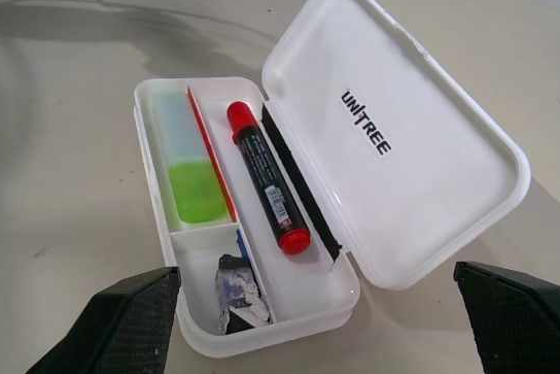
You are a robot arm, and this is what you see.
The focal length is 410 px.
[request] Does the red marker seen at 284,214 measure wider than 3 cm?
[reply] No.
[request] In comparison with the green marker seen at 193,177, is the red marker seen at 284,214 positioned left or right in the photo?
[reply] right
